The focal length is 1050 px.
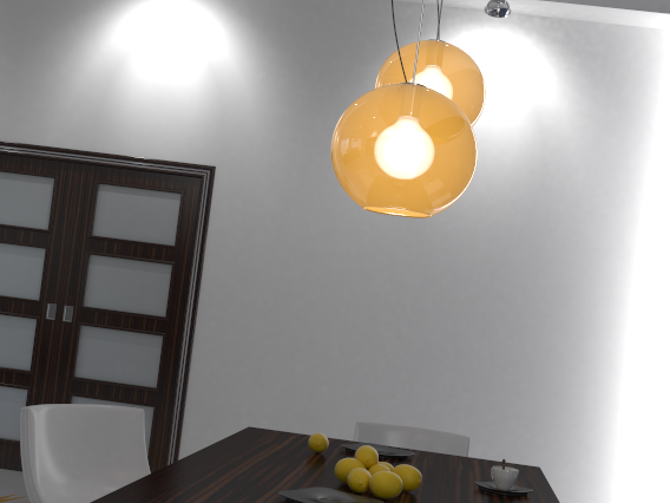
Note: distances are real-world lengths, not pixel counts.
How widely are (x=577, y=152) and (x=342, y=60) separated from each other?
5.07 feet

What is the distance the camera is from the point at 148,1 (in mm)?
6729

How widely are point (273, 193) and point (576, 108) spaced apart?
192 centimetres

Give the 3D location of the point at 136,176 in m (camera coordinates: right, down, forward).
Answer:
(-1.25, -0.47, 6.68)

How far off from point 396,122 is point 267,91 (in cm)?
429

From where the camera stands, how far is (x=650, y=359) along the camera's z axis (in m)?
6.20

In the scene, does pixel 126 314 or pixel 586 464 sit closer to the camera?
pixel 586 464

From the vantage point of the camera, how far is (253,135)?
6.59 metres

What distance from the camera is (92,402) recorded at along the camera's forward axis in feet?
21.8

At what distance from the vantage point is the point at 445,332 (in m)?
6.36

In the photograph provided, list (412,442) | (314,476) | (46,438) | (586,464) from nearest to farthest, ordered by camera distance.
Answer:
(314,476) → (46,438) → (412,442) → (586,464)

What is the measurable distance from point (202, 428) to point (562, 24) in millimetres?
3316

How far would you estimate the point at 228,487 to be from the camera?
2680 mm

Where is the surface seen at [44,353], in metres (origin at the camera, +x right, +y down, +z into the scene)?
(-1.84, 0.65, 6.67)

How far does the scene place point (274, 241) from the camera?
6528 millimetres

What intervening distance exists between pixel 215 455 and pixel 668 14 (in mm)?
4170

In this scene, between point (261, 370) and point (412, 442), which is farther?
point (261, 370)

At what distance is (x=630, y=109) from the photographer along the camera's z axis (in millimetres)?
6322

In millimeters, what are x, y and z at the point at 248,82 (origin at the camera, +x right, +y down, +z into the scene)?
(-535, -1046, 6615)

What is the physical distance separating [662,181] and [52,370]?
3.96 metres

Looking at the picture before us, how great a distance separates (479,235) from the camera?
251 inches

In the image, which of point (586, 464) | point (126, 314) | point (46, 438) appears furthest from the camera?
point (126, 314)

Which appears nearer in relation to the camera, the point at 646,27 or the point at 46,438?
the point at 46,438
